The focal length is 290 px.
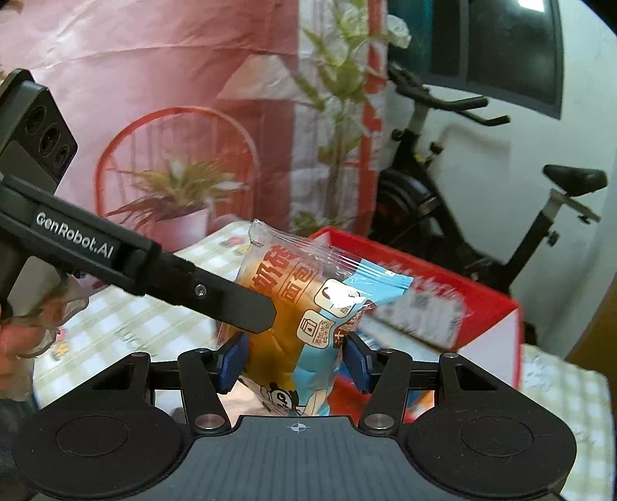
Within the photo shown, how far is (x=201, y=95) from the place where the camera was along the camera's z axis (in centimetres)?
52.2

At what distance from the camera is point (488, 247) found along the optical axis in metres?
1.078

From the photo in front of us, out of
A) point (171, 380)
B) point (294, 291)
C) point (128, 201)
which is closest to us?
point (171, 380)

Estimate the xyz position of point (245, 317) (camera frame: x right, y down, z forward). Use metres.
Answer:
(-0.020, 0.019, 0.113)

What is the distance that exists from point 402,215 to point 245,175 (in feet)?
2.214

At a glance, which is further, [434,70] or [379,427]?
[434,70]

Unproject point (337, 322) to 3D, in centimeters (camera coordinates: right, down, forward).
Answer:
(1.9, 2.5, 13.1)

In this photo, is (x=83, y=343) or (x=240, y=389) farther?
(x=83, y=343)

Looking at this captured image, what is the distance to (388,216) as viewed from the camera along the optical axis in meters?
1.138

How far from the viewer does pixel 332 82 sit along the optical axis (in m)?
0.711

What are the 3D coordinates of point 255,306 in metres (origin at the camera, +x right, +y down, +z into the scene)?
(-0.016, 0.015, 0.117)

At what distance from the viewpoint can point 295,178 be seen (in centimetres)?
80.7

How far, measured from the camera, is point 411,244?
3.625 ft

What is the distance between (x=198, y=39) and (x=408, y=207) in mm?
924

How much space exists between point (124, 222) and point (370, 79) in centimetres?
84.8

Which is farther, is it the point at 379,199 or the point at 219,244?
the point at 379,199

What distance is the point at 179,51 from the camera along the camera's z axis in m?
0.434

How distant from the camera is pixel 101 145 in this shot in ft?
1.432

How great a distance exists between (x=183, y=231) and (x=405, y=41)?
1.404 meters

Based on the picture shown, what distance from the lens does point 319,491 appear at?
0.121ft

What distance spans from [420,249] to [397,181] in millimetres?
289

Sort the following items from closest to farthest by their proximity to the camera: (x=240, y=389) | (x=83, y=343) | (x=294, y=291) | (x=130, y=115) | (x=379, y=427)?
1. (x=379, y=427)
2. (x=294, y=291)
3. (x=240, y=389)
4. (x=83, y=343)
5. (x=130, y=115)

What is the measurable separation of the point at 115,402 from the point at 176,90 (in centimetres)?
62.5
